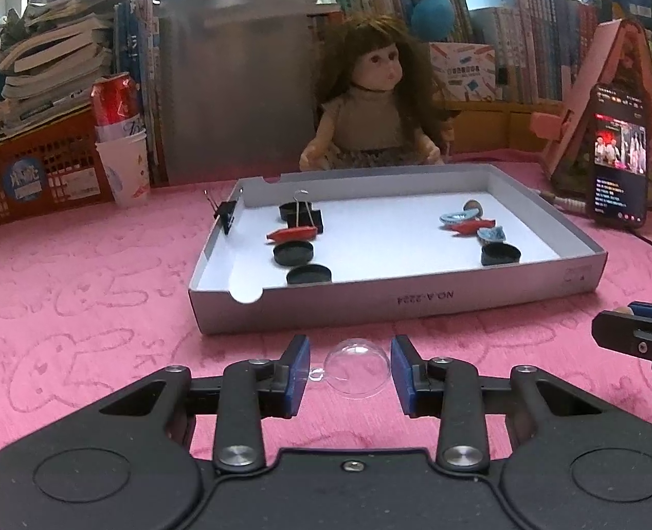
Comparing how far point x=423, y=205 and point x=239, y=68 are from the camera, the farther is point x=239, y=68.
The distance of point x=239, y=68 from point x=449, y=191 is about 0.35 m.
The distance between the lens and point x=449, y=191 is 0.44 m.
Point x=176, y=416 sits 0.08 m from the camera.
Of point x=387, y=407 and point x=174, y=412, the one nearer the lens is point x=174, y=412.
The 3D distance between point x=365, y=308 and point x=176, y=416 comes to 0.17 m.
